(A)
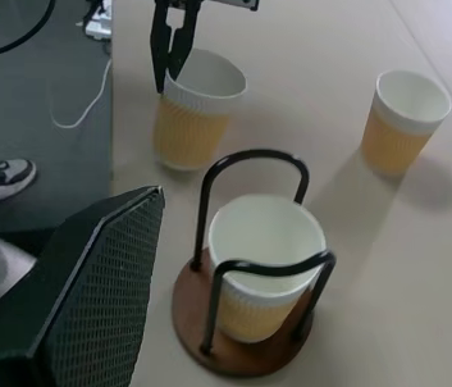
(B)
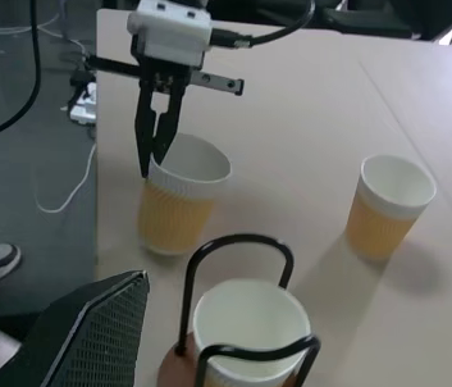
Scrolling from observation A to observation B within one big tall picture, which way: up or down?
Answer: Up
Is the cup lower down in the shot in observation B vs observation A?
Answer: Yes
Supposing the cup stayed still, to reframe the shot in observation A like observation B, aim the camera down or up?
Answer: Up
